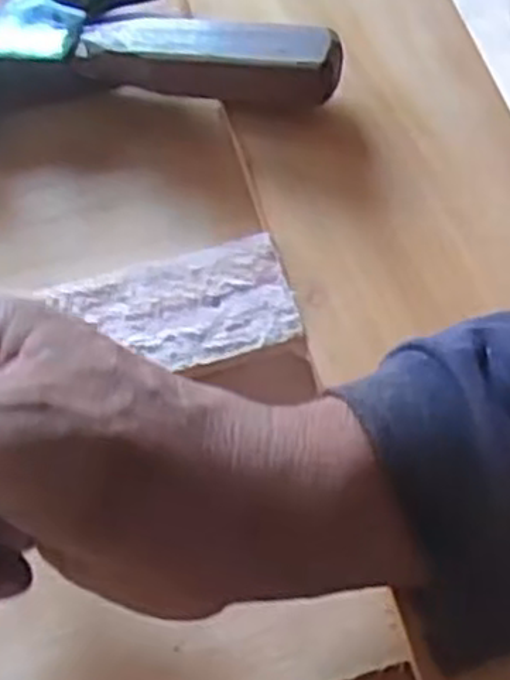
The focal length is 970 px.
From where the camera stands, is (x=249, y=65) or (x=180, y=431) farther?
(x=249, y=65)

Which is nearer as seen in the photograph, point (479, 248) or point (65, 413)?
point (65, 413)

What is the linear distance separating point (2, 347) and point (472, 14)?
158.4 cm

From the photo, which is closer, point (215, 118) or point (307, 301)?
point (307, 301)

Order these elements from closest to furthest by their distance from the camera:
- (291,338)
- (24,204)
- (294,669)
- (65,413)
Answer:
(65,413) → (294,669) → (291,338) → (24,204)

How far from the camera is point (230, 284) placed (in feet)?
1.182

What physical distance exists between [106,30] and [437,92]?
13.9 centimetres

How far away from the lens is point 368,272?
363 millimetres

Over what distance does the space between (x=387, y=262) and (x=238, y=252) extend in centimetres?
5.7

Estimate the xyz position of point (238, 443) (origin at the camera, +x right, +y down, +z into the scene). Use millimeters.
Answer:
(-4, 27, 255)

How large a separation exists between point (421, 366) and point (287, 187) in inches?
5.03

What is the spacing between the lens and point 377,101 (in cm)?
39.8

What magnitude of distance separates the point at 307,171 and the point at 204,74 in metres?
0.057

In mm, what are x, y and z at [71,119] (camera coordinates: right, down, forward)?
(-77, -92, 405)

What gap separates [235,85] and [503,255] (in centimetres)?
12.5

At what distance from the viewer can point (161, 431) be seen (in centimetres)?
24.6

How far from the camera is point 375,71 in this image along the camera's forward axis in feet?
1.322

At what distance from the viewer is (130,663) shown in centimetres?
31.7

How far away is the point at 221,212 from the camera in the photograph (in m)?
0.392

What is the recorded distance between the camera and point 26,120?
1.321 ft

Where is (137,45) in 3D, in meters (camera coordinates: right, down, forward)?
(-0.047, -0.117, 0.384)

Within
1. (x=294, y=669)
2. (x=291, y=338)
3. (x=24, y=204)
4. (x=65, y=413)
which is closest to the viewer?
(x=65, y=413)

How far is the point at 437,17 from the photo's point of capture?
16.29 inches
